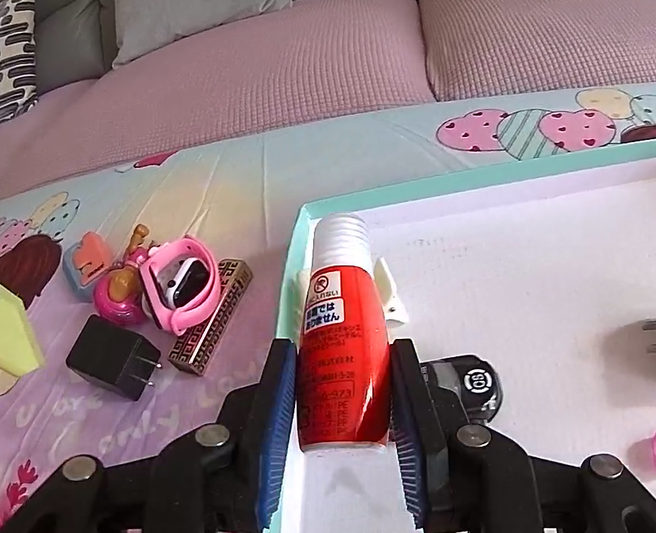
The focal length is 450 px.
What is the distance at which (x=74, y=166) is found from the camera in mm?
543

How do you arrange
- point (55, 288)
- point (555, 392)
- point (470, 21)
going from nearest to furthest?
point (555, 392) → point (55, 288) → point (470, 21)

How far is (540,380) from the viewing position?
0.613 feet

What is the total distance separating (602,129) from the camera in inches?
11.08

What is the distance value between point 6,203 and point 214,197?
40.4cm

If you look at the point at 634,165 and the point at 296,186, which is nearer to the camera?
the point at 634,165

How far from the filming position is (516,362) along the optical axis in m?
0.20

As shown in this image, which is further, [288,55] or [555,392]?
[288,55]

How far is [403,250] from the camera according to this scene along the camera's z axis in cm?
26.3

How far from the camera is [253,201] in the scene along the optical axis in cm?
34.1

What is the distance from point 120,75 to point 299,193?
66.0 cm

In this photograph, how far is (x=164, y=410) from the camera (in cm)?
24.2

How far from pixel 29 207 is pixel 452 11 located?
65.8 centimetres

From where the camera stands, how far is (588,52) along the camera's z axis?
0.38 meters

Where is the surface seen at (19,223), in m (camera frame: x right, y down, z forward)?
(-0.380, -0.046, 0.450)

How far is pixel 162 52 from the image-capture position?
75.2 cm

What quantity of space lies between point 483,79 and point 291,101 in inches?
8.41

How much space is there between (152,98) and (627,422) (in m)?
0.68

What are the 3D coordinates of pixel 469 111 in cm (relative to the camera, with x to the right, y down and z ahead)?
(12.0, -13.0, 34.5)

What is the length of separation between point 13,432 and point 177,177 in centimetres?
27.3

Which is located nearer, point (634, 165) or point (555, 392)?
point (555, 392)

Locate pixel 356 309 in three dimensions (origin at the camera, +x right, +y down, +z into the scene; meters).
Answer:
(0.008, 0.011, 0.119)

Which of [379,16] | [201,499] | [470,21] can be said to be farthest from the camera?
[379,16]
